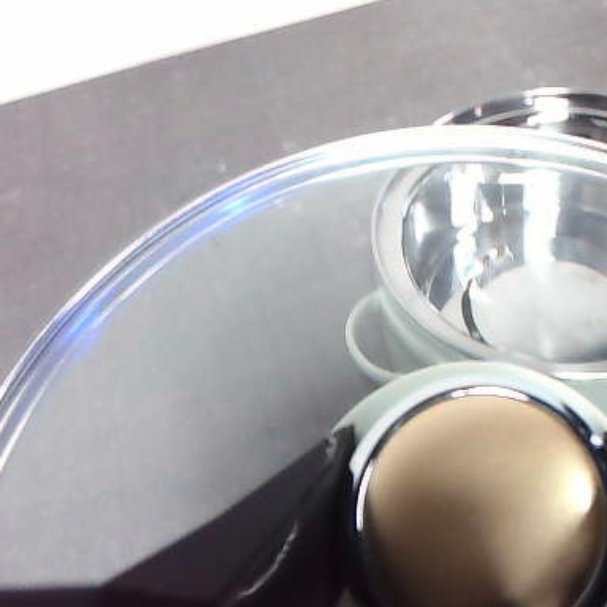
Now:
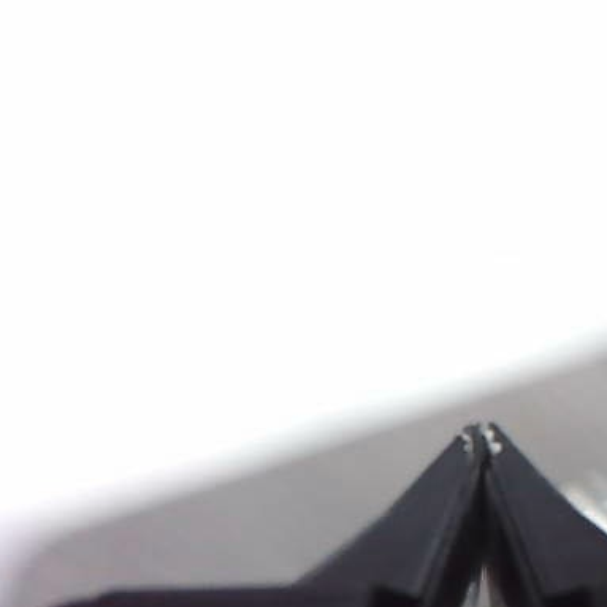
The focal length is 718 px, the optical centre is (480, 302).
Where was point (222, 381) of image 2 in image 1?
[55, 6]
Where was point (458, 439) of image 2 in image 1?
on the gripper
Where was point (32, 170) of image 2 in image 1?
out of view
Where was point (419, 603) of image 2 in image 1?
on the gripper
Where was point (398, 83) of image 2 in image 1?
out of view
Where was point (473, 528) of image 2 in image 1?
on the gripper
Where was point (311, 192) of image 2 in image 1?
out of view
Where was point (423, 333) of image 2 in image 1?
out of view
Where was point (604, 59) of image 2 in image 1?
out of view
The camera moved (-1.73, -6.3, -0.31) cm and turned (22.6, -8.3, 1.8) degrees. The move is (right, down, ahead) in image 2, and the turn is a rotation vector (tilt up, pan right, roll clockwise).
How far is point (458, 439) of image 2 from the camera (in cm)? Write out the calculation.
In image 1: it moves with the camera, so can't triangulate
Estimated depth ≈ 12.1 cm
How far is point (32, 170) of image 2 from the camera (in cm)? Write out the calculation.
In image 1: out of view, so can't triangulate
Estimated depth ≈ 67.1 cm
